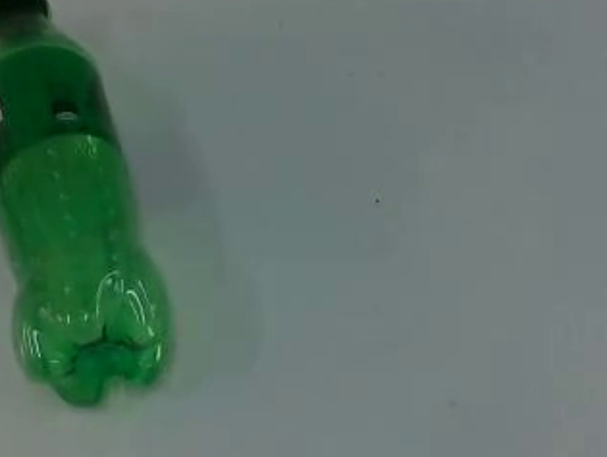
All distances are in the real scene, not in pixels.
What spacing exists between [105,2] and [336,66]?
134mm

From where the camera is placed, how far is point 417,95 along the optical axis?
58.0cm

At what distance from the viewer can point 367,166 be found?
54.8 centimetres

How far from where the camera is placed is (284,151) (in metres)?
0.56

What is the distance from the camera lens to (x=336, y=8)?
628mm

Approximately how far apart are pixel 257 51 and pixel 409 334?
0.20m

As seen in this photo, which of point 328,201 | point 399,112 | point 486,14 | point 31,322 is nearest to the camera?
point 31,322

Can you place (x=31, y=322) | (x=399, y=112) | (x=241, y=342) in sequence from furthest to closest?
(x=399, y=112), (x=241, y=342), (x=31, y=322)

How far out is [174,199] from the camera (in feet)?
1.76

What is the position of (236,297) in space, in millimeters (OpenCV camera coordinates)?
(-29, 29, 495)

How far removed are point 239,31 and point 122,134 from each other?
0.305 ft

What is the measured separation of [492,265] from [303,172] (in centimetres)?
10.0

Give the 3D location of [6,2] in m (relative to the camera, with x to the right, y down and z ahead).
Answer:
(-0.142, -0.108, 0.568)

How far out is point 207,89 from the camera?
0.59 meters

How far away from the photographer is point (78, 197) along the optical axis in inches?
17.96

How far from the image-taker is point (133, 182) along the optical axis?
544mm

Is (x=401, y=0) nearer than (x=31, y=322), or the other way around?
(x=31, y=322)

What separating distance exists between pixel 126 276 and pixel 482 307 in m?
0.15

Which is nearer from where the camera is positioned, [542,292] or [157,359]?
[157,359]

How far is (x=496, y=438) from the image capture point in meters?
0.45

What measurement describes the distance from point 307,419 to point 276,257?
85 millimetres

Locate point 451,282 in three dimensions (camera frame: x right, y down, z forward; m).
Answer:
(0.063, 0.023, 0.500)
